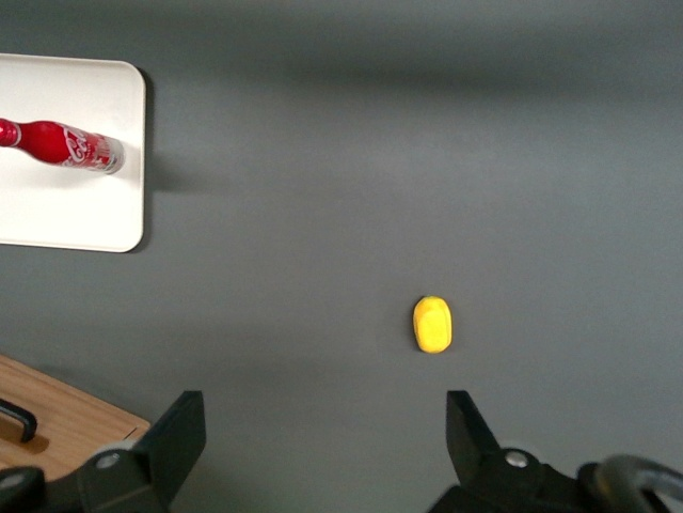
Q1. At which pixel can you see the coke bottle, and how far away, in m?
A1. 64,146, 0.471 m

